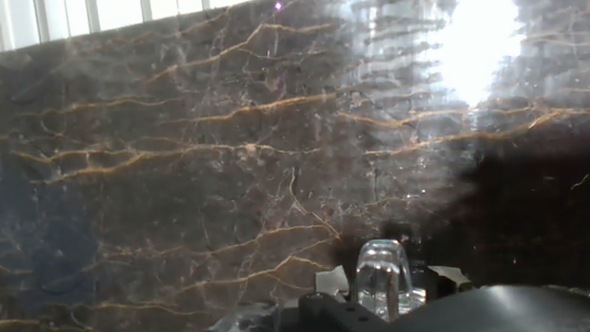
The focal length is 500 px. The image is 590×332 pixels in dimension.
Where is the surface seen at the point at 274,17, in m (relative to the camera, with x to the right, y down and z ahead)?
(-0.012, -0.091, 0.305)

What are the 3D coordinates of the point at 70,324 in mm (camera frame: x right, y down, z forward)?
(-172, 122, 386)

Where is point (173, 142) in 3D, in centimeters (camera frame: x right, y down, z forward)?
(-8.2, -1.6, 33.8)

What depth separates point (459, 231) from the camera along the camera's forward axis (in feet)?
0.93

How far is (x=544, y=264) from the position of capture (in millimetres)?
271

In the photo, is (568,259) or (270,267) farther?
(270,267)

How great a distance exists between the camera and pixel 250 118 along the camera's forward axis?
12.52 inches

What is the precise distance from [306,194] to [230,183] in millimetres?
53

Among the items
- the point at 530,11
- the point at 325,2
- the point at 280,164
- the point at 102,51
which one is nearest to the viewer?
the point at 530,11

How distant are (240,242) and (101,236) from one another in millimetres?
111

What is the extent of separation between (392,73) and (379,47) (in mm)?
16

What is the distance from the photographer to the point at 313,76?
11.86 inches

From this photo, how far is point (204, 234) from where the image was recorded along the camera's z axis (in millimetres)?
339

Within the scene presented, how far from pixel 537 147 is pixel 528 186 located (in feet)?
0.07

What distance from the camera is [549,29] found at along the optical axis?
258 mm

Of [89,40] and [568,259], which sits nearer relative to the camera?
[568,259]

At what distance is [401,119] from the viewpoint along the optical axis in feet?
0.94

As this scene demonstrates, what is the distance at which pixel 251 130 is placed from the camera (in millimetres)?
319

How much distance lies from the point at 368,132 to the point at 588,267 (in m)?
0.14

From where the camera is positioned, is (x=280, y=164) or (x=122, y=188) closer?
(x=280, y=164)

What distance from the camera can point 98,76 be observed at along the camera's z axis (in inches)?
13.82

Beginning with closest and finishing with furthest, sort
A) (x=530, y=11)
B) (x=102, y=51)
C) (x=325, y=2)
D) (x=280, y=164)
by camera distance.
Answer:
(x=530, y=11) < (x=325, y=2) < (x=280, y=164) < (x=102, y=51)

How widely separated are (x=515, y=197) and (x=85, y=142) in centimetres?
28.8
